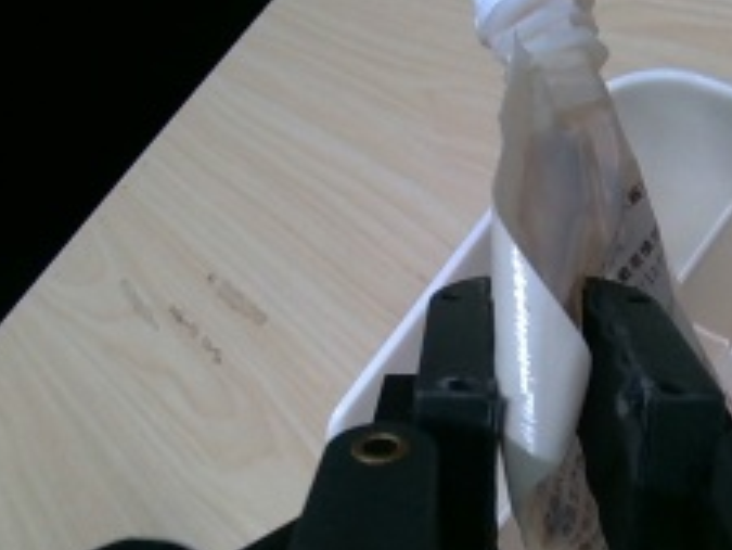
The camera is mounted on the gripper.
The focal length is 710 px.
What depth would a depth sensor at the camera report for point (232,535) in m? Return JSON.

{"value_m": 0.286}

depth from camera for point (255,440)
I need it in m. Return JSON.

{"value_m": 0.300}

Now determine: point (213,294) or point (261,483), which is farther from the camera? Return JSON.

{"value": "point (213,294)"}

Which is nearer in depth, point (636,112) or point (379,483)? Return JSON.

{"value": "point (379,483)"}

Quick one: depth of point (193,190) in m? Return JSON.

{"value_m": 0.399}

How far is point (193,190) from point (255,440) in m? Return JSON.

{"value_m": 0.158}

